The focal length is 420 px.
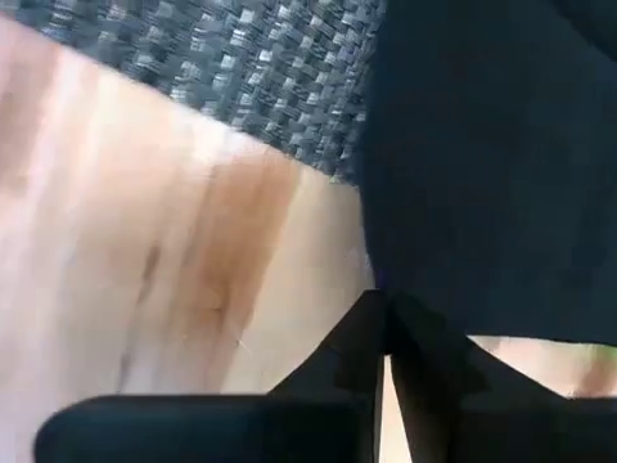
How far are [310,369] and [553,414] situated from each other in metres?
0.038

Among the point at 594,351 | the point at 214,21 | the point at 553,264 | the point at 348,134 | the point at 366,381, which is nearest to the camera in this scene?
the point at 366,381

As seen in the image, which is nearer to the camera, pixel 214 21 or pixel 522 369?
pixel 214 21

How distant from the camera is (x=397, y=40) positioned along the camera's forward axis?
0.343 ft

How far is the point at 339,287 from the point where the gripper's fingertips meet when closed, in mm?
15

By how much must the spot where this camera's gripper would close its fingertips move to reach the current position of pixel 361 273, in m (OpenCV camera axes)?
(-0.005, -0.008, 0.011)

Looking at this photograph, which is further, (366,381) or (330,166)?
(330,166)

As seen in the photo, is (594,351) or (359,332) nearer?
(359,332)

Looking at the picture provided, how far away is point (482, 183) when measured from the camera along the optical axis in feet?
0.424

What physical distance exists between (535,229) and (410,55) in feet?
0.269

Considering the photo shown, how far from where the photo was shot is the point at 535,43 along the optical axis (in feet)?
0.408

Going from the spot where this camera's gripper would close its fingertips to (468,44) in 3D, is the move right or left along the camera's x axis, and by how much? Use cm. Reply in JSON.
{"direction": "right", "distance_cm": 2.5}

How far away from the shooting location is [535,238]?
0.147 metres

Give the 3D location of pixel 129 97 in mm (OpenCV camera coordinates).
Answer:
(-35, -26, 85)

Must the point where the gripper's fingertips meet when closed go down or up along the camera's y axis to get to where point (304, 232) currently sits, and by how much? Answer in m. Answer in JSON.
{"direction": "up", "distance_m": 0.020}

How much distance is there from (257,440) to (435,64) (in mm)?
106

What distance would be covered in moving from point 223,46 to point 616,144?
15.5cm

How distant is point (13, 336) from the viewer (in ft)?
0.287

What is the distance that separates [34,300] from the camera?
0.087 m

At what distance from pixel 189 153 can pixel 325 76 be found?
3.7cm

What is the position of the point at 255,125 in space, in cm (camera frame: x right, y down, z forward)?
(-1.2, -2.4, 9.5)

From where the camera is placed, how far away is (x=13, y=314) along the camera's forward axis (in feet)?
0.283

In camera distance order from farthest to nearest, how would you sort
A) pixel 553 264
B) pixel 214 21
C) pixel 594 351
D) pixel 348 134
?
pixel 594 351, pixel 553 264, pixel 348 134, pixel 214 21

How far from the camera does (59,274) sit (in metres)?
0.088

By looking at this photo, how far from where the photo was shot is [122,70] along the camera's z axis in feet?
0.270

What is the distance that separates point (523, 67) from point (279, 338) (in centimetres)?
11.1

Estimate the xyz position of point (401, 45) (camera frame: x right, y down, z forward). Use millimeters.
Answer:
(24, -48, 105)
